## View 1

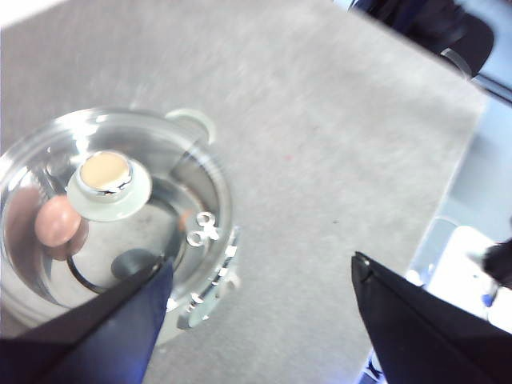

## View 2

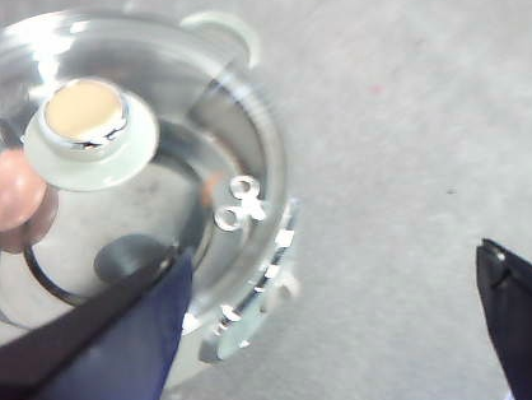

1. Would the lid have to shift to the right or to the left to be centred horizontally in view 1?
Right
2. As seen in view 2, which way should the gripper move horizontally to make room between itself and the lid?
Right
